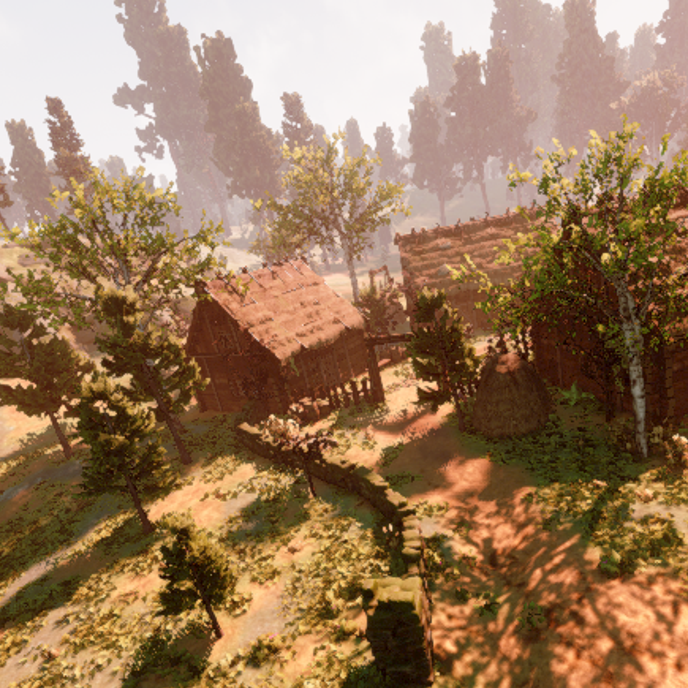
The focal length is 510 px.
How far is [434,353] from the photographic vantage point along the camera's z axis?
809 inches

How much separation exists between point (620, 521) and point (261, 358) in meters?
19.7

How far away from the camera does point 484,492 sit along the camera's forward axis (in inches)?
659

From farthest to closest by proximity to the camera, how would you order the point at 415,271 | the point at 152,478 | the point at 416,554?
the point at 415,271, the point at 152,478, the point at 416,554

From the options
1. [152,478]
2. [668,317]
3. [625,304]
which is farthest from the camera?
[152,478]

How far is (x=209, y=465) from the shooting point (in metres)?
24.3

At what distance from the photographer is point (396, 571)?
1342 cm

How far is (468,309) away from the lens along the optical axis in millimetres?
39152

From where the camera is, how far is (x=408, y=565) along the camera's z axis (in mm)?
11944

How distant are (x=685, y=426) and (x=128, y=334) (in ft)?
75.9

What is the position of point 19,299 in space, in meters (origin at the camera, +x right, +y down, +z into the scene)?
(-30.23, -3.75, 52.07)

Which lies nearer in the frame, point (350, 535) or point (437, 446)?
point (350, 535)

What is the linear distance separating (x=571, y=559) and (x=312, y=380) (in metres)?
20.1

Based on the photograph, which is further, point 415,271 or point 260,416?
point 415,271

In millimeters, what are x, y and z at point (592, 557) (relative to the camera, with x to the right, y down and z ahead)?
(6446, 5539, 11998)

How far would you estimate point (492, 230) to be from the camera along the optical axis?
4019cm

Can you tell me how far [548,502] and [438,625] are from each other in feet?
18.8

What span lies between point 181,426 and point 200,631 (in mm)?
19044

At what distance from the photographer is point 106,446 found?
17516 millimetres

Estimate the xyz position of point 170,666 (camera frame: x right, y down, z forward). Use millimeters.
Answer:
(-4289, 8074, 12320)

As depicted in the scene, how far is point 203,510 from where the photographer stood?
20.0 meters

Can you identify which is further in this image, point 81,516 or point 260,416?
point 260,416

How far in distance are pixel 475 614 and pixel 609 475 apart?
22.8 ft
